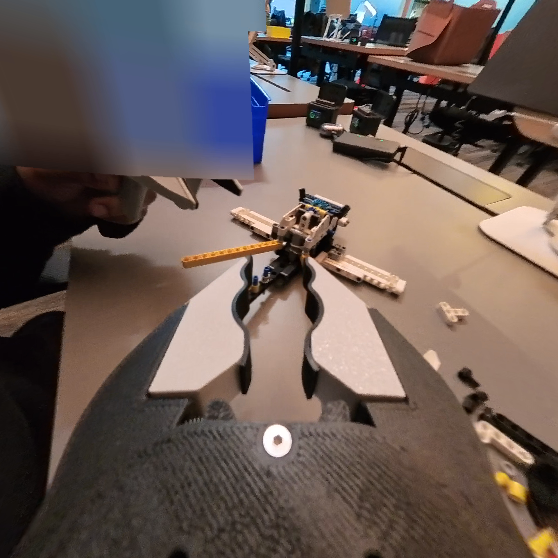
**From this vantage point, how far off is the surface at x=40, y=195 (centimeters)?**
19.6 cm

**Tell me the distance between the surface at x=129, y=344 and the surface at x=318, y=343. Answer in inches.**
7.3 in

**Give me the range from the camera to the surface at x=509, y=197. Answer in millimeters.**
437 mm

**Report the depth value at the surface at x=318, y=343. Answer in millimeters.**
77 mm

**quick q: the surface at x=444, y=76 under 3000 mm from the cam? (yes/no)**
yes

